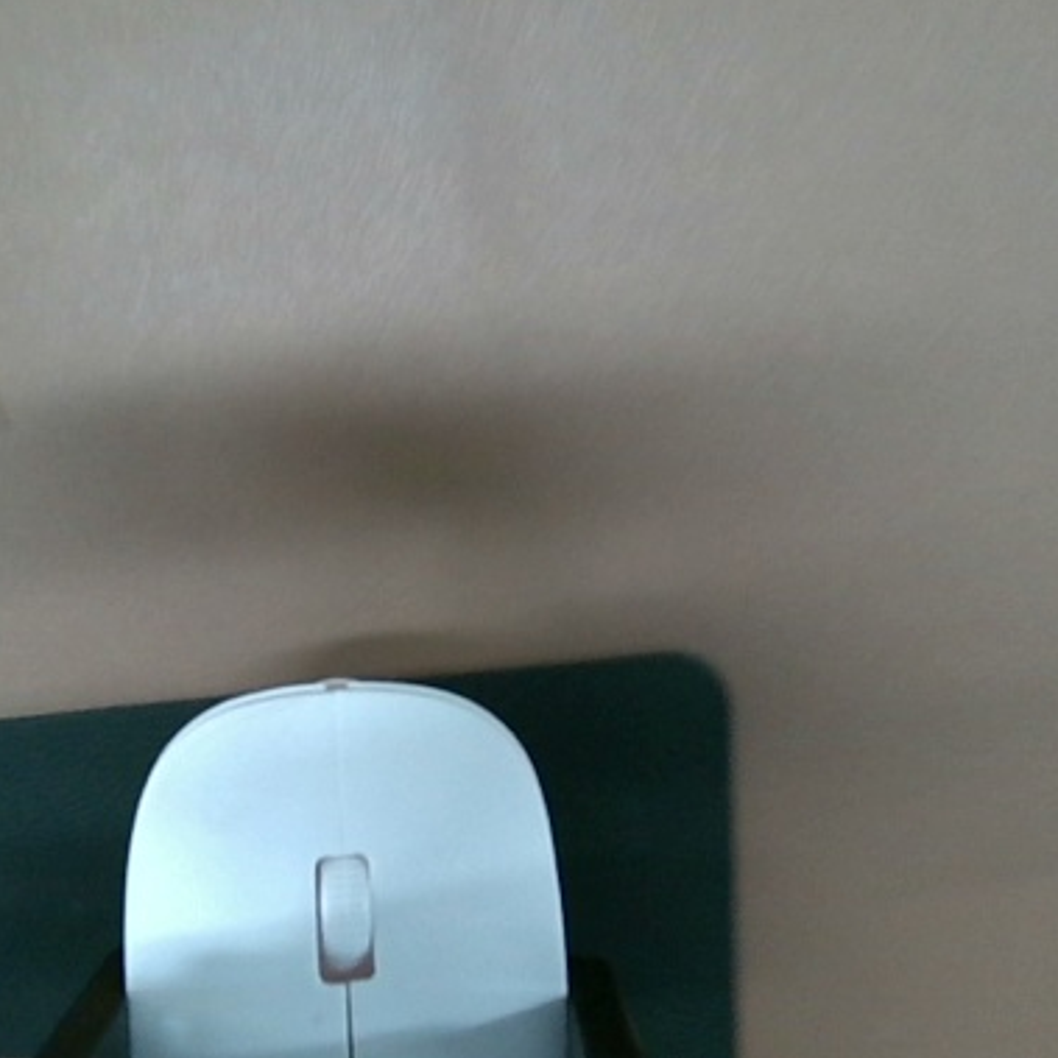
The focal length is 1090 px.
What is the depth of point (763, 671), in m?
0.193
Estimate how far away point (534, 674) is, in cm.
19.0
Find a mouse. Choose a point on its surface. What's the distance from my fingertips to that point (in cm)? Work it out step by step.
Where the fingertips would meet: at (356, 1007), depth: about 16.4 cm
Mouse: at (344, 914), depth: about 13.6 cm
Ahead = object depth - fingertip depth = 13.6 - 16.4 = -2.8 cm
Right of the fingertips: about 0.0 cm
Down from the fingertips: about -2.2 cm
Total distance = sqrt(ahead^2 + right^2 + down^2) = sqrt((-2.8)^2 + 0.0^2 + (-2.2)^2) = 3.6 cm
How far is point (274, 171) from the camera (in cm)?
16.9
